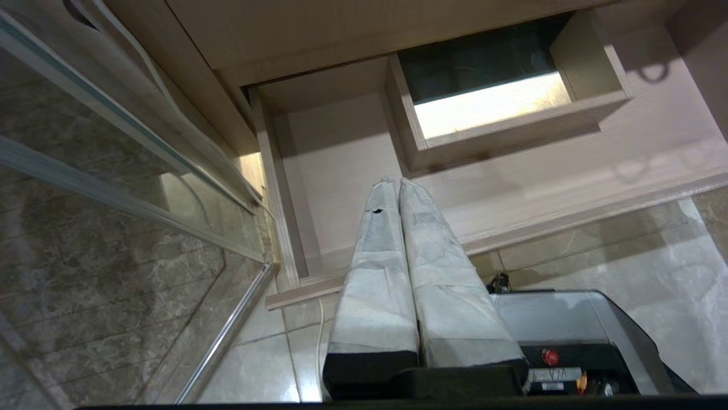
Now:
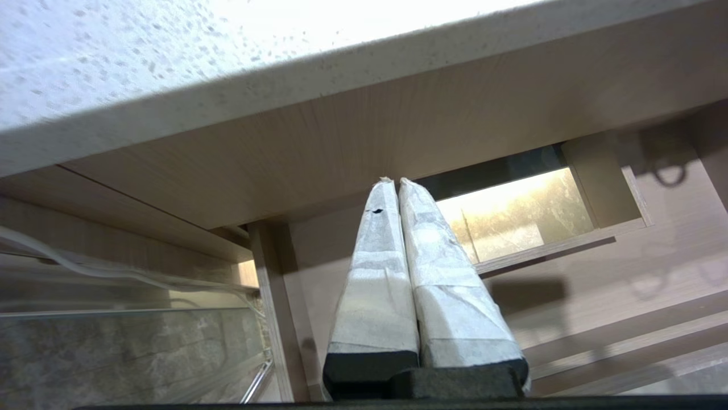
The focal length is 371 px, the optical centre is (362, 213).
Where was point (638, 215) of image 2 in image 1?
[619, 87]
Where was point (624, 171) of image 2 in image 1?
[607, 48]
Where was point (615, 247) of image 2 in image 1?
[601, 137]
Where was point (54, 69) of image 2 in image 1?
out of view
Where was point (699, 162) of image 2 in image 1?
[681, 59]
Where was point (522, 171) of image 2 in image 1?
[512, 72]
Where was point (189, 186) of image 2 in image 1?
out of view
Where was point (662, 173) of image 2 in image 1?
[645, 70]
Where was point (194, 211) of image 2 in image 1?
[200, 24]
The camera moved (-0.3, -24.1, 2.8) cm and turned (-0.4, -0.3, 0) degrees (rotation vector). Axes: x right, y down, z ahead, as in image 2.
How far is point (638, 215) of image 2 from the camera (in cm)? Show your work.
Match in image 1: (619, 87)
Lens distortion: small
Without the rotation = (619, 87) rotated by (0.4, 0.3, 0) degrees = (623, 84)
Parallax in y = 84 - 215 = -131 px
Pixels from centre = 84 - 213 = -129 px
Depth = (focal length * move down - pixels from centre * move ahead) / parallax = (371 * (-24.1) - (-129) * 2.8) / (-131) = (-8941.1 - (-361.2)) / (-131) = -8579.9 / (-131) = 65.5 cm
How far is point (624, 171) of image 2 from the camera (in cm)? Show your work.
Match in image 1: (607, 48)
Lens distortion: small
Without the rotation = (607, 48) rotated by (0.4, 0.3, 0) degrees = (611, 44)
Parallax in y = 44 - 171 = -127 px
Pixels from centre = 44 - 213 = -169 px
Depth = (focal length * move down - pixels from centre * move ahead) / parallax = (371 * (-24.1) - (-169) * 2.8) / (-127) = (-8941.1 - (-473.2)) / (-127) = -8467.9 / (-127) = 66.7 cm
